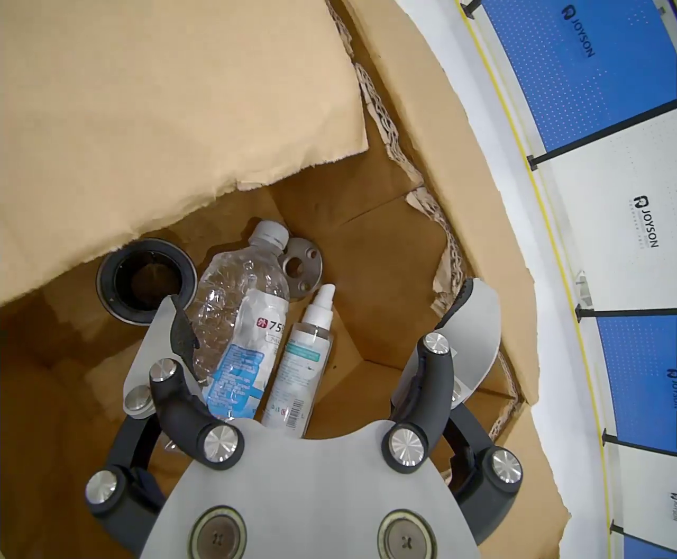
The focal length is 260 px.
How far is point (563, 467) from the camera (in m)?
1.858
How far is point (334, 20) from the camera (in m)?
0.124
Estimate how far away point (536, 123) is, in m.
1.955
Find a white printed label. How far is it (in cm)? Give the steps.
Location: (304, 360)
Edge pixels: (276, 377), (316, 390)
Apparent size = √((316 - 276)² + (390 - 377)²) = 42 px
Actual size ≈ 3.7 cm
Depth = focal length × actual size / apparent size = 260 × 3.7 / 42 = 22.9 cm
